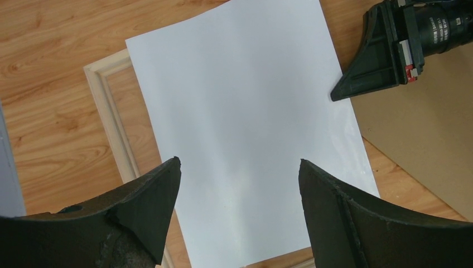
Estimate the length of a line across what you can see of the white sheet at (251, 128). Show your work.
Real size: about 30.0 cm
Endpoints: (161, 155), (348, 100)
Size in pixels = sqrt((348 - 161)^2 + (155 - 100)^2) = 195 px
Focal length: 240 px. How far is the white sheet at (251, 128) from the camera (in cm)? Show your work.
Depth = focal length * real size / size in pixels = 240 * 30.0 / 195 = 36.9 cm
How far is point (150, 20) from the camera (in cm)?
40.9
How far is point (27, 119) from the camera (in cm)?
40.3
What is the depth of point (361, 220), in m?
0.074
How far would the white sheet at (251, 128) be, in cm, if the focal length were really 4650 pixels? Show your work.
Depth = focal length * real size / size in pixels = 4650 * 30.0 / 195 = 715.4 cm
